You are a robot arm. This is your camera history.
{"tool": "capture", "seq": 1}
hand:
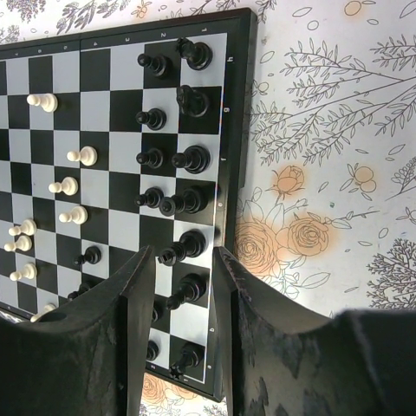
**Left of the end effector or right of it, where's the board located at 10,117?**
left

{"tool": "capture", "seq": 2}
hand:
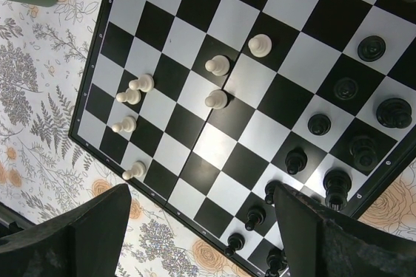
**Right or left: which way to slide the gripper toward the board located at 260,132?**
Right!

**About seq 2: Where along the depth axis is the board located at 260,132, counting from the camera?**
Its depth is about 232 millimetres.

